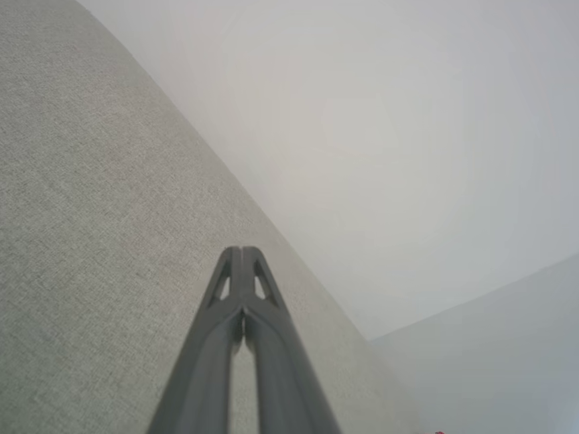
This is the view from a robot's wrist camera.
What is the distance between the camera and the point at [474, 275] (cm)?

81.9 centimeters.

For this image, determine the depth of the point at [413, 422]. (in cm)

57.8 centimeters.

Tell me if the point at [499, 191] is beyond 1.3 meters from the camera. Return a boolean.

False

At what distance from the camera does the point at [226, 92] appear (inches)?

25.1 inches.

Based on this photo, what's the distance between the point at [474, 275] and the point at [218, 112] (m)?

0.685 meters.

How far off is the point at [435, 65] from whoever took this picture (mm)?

592 millimeters.

